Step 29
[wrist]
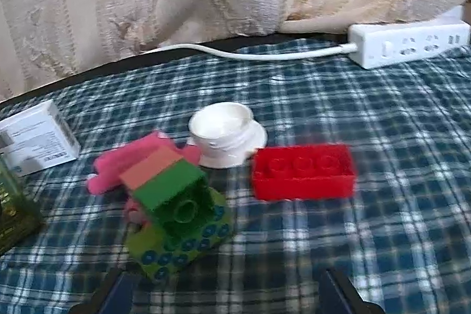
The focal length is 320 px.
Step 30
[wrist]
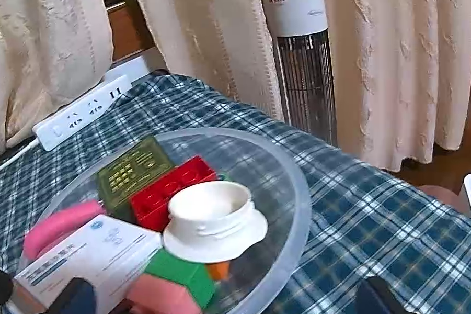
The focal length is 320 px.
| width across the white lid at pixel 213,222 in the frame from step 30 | 6.0 centimeters. |
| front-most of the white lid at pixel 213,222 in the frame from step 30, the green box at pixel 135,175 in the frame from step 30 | The white lid. |
